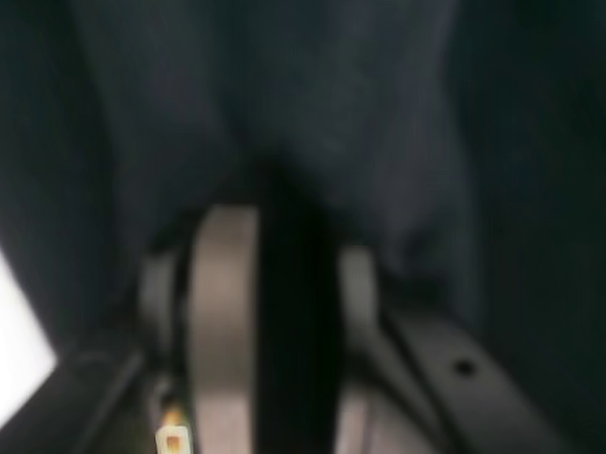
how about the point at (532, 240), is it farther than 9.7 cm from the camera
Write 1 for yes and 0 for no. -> 1
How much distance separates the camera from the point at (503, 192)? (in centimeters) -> 12.4 cm
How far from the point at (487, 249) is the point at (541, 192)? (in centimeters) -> 1.3 cm
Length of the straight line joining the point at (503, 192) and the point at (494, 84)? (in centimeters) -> 1.8 cm
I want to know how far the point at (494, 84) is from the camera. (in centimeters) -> 12.1 cm
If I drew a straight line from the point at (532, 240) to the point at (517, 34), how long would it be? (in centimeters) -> 3.4 cm
